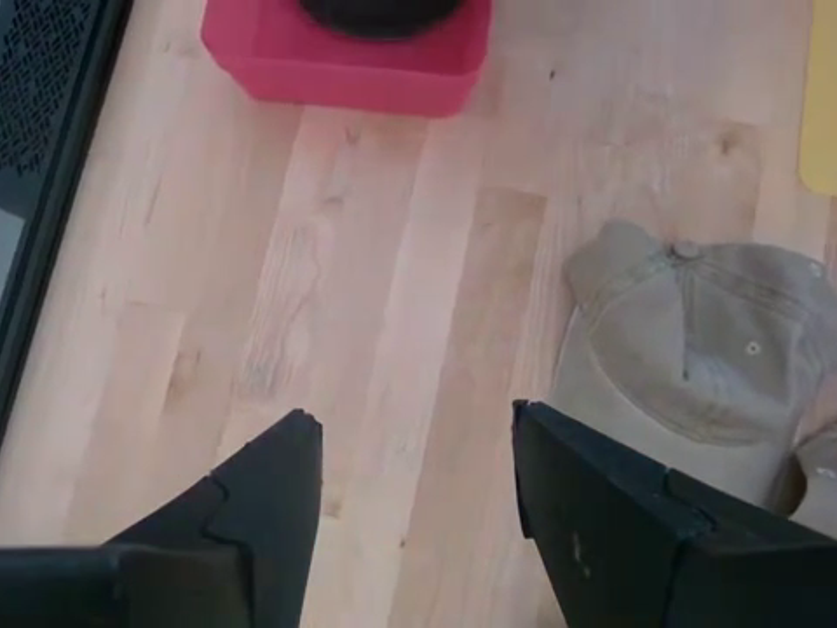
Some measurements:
Is the hat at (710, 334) less or more of a hazard to an arm working on the right side of the view than to one on the left?
Answer:
More
Trimming one side off the image so that the hat stays in, which side goes, the right or left?
Answer:
Left
